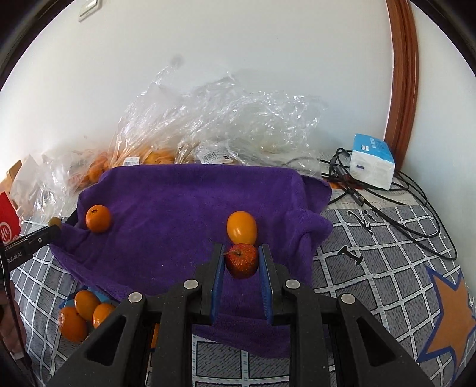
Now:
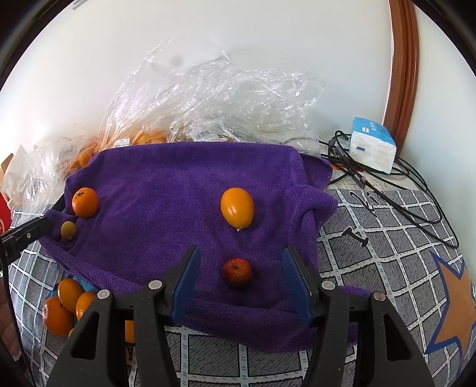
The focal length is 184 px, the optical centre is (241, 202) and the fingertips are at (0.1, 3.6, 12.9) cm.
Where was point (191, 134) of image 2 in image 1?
[198, 156]
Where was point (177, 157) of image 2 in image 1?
[185, 178]
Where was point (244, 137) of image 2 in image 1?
[248, 159]
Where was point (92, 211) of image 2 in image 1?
[105, 227]
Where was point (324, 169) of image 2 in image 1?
[324, 190]
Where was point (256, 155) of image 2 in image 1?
[260, 178]
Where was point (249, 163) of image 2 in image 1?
[253, 186]
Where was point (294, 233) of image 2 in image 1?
[293, 253]
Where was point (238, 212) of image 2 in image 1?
[243, 233]
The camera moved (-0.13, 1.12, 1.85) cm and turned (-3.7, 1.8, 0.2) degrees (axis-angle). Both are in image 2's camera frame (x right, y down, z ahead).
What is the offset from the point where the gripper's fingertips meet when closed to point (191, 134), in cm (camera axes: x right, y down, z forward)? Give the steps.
Match in image 1: (198, 156)
Lens distortion: small
With the camera's turn undone = (198, 156) rotated by (3.7, -1.8, -0.2) degrees = (191, 143)
Disparity in y = 143 - 134 = 9 px, too small to triangulate
Depth: about 26.6 cm
Right of the camera: about -8.0 cm
Down from the camera: about -10.6 cm
From the fingertips = (right, down, depth) - fingertips = (-8.0, -10.6, 26.6) - (0.1, 3.6, 12.9) = (-8.1, -14.2, 13.7) cm
If I closed now, would that point be between the fingertips? no
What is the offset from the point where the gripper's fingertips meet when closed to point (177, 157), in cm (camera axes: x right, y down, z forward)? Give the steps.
Match in image 1: (185, 178)
Lens distortion: small
With the camera's turn undone = (185, 178) rotated by (3.7, -1.8, -0.2) degrees = (178, 166)
Disparity in y = 166 - 157 = 9 px, too small to triangulate
Depth: about 24.8 cm
Right of the camera: about -9.4 cm
Down from the camera: about -6.6 cm
From the fingertips = (right, down, depth) - fingertips = (-9.4, -6.6, 24.8) - (0.1, 3.6, 12.9) = (-9.5, -10.2, 11.9) cm
If I closed now, would that point be between the fingertips? no
